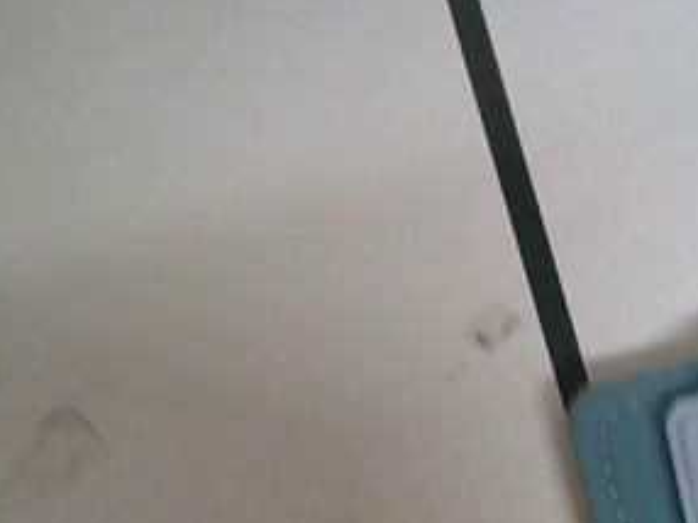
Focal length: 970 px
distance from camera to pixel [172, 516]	120 millimetres
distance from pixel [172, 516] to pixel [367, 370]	30 millimetres
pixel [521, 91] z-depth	124 millimetres
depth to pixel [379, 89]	125 millimetres
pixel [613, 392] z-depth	118 millimetres
